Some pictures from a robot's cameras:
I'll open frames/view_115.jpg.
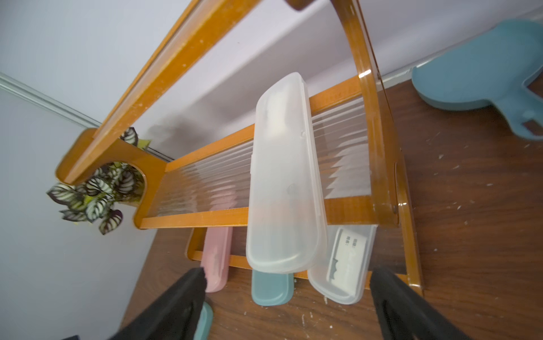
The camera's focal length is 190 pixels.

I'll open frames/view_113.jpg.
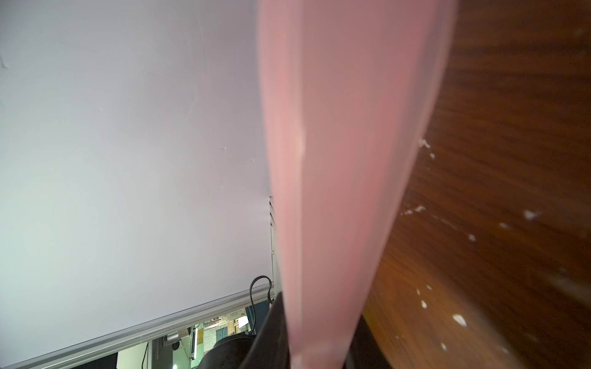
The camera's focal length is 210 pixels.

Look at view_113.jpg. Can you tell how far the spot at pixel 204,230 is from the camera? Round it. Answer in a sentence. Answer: Its depth is about 48 cm.
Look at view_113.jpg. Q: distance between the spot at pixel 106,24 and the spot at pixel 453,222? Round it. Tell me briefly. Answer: About 45 cm, straight-line.
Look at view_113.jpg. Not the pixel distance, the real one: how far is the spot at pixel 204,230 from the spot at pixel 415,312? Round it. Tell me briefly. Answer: roughly 47 cm
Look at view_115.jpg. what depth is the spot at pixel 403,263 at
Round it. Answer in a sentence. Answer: I'd say 23 cm.
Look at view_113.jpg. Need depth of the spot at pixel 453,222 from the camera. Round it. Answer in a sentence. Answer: I'd estimate 9 cm.
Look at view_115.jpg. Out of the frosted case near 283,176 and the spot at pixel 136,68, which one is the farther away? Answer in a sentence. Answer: The more distant is the spot at pixel 136,68.
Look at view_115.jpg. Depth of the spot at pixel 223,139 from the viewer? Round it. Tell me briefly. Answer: Around 33 cm.
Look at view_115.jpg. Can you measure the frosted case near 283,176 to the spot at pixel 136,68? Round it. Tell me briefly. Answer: Around 54 cm.
